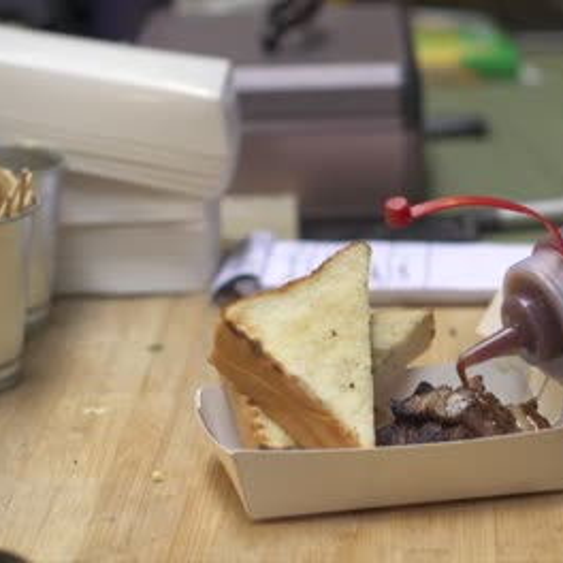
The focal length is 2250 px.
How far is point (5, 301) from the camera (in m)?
1.123
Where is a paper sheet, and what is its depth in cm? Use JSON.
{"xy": [387, 267], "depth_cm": 128.3}
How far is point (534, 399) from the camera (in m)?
1.072
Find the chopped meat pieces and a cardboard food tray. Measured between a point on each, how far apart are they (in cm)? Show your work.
Chopped meat pieces: at (451, 414), depth: about 102.5 cm
Cardboard food tray: at (410, 461), depth: about 100.5 cm
Difference across the image: about 2.7 cm
Depth difference = 102.5 - 100.5 = 2.0 cm
Distance = sqrt(difference across the image^2 + depth difference^2) = sqrt(2.7^2 + 2.0^2) = 3.4 cm
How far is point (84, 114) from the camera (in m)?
1.233
